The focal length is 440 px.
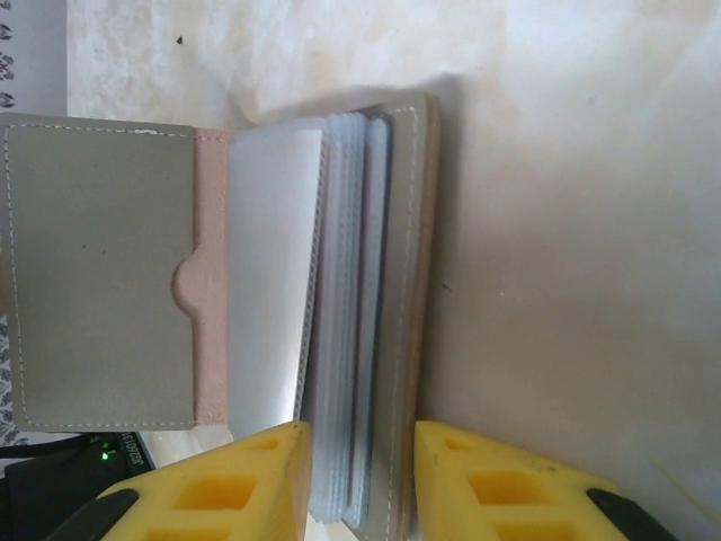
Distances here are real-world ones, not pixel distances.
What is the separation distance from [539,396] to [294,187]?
2.56 inches

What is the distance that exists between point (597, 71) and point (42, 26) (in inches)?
20.42

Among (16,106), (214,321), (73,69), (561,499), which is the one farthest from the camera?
(16,106)

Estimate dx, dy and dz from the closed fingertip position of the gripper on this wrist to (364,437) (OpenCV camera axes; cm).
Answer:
(0.0, 0.1, 0.5)

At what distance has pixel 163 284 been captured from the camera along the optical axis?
131 millimetres

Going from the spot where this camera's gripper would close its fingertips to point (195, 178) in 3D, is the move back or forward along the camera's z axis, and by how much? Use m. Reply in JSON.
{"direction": "forward", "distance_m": 0.034}

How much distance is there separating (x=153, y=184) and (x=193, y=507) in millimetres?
90

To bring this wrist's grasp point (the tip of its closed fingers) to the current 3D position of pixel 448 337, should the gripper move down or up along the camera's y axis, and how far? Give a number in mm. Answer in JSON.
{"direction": "up", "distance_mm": 22}

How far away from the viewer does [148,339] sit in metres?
0.133

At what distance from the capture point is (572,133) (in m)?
0.071

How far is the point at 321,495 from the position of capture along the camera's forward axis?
0.337 ft

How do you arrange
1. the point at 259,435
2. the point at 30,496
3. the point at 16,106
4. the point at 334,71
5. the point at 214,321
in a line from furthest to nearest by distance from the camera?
the point at 16,106, the point at 30,496, the point at 214,321, the point at 334,71, the point at 259,435

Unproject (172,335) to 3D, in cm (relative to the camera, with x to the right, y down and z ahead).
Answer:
(-5.7, 1.8, 13.4)

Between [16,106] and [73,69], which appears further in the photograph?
[16,106]

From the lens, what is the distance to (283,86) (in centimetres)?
13.3

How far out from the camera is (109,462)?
27.2 cm

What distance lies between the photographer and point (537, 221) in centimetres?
7.7

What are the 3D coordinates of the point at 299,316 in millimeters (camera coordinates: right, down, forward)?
(-14, 9, 100)

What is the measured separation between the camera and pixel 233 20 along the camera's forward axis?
0.154 meters

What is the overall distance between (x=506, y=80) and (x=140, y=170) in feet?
0.322

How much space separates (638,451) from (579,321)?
2.1cm

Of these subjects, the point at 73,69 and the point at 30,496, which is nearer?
the point at 30,496

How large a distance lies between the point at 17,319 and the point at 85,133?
0.186ft

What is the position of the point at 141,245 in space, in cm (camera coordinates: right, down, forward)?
(-6.3, -0.9, 12.7)

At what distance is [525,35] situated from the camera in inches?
3.00

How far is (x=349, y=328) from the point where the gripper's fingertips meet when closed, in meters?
0.024

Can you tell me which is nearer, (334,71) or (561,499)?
(561,499)
